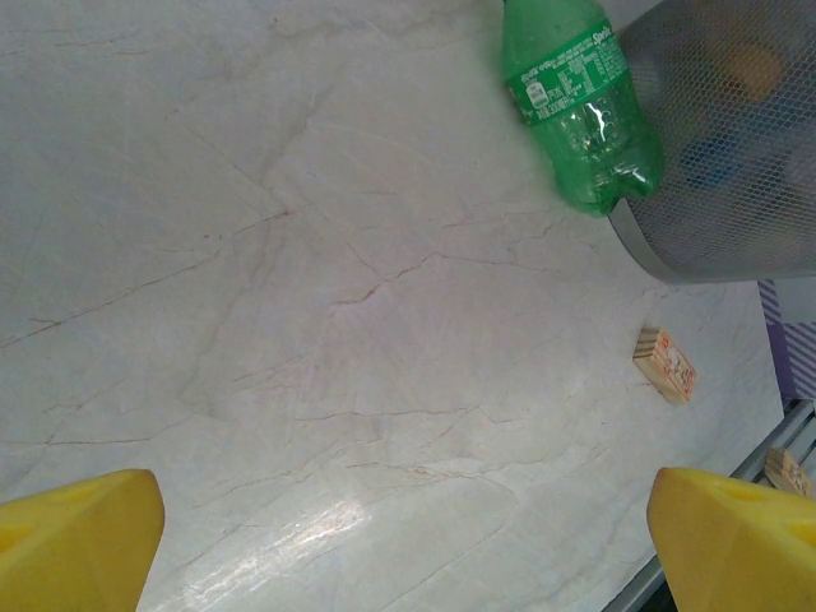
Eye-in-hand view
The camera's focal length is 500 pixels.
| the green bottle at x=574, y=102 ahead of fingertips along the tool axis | 226 millimetres |
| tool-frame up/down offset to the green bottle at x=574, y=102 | up by 54 millimetres |
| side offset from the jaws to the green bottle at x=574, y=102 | right by 95 millimetres |
